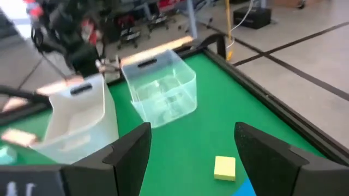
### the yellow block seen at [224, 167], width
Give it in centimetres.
2.9 cm

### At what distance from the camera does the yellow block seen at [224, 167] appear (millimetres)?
256 mm

